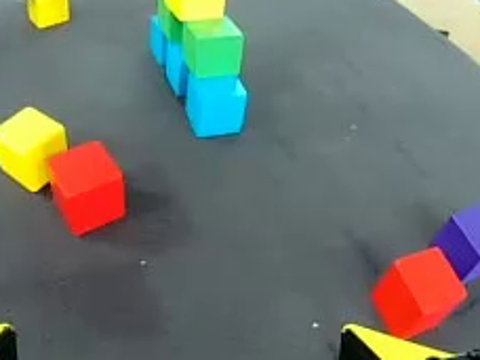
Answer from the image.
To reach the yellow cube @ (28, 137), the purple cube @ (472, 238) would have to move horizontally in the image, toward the left.
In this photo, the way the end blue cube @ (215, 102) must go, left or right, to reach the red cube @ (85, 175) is left.
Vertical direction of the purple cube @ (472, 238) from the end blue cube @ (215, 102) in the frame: down
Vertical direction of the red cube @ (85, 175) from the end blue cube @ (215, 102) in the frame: down
